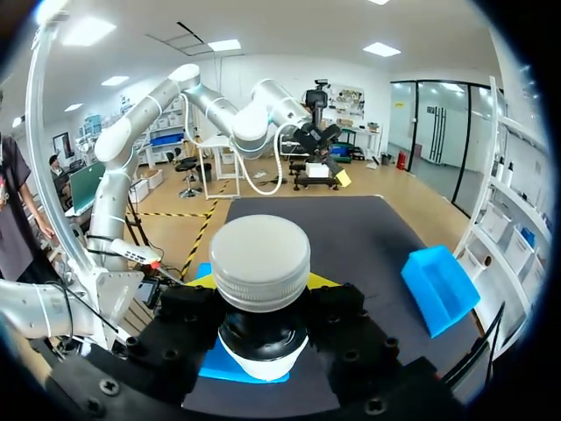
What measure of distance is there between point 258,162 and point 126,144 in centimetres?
344.6

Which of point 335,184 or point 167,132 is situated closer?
point 335,184

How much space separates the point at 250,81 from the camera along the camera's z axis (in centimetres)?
357.3

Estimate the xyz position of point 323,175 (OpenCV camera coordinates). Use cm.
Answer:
(77.7, -42.6, 259.9)

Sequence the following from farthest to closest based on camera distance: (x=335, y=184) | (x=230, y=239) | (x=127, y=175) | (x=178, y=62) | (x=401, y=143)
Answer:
1. (x=401, y=143)
2. (x=178, y=62)
3. (x=335, y=184)
4. (x=127, y=175)
5. (x=230, y=239)

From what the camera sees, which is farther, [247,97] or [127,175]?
[247,97]

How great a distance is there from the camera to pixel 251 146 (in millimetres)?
515

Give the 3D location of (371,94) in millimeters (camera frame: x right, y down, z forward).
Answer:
(2622, -2886, 3663)

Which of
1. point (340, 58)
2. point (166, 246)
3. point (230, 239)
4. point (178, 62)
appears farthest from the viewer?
point (340, 58)

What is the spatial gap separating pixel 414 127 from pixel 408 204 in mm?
2486

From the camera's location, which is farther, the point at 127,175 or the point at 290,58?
the point at 290,58

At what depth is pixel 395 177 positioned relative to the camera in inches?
125.76

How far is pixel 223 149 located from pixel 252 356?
11.465 ft

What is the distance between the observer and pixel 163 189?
104.12 inches

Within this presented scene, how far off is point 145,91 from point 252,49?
2.881 meters

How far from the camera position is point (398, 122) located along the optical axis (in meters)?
3.694

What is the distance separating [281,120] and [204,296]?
468mm

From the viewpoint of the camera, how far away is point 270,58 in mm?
3302

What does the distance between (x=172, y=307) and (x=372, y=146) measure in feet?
17.484

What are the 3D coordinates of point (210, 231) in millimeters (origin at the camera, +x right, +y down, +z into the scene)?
(-593, 259, 1774)

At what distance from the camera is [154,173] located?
2.783 m

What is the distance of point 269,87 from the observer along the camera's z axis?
0.451 meters

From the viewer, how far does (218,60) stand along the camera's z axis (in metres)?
3.244
